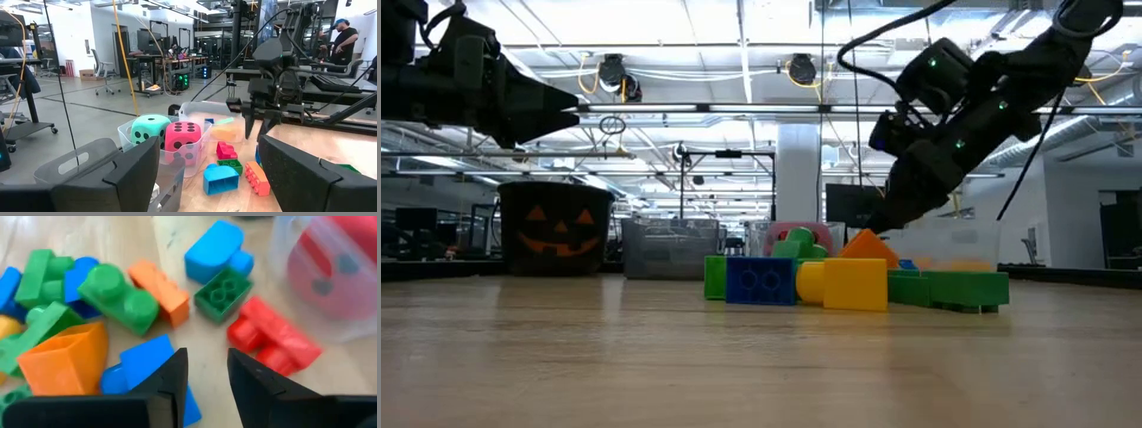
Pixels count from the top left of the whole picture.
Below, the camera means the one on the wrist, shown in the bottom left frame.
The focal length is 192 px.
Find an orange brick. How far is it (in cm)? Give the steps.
Location: (159, 290)
Edges: (137, 260), (186, 319)
Size in pixels = sqrt((186 - 137)^2 + (319 - 260)^2) = 77 px
Real size ≈ 7.2 cm
Distance = focal length * real size / size in pixels = 192 * 7.2 / 77 = 18.0 cm
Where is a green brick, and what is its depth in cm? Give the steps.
Location: (223, 293)
Edges: (203, 313), (244, 276)
Size in pixels = sqrt((244 - 203)^2 + (313 - 276)^2) = 55 px
Real size ≈ 5.1 cm
Distance = focal length * real size / size in pixels = 192 * 5.1 / 55 = 17.8 cm
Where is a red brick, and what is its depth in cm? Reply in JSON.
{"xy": [271, 336], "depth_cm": 14.2}
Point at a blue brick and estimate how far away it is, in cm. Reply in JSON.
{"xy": [150, 363], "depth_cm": 13.6}
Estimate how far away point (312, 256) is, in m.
0.146
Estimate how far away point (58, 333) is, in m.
0.158
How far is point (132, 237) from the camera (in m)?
0.250
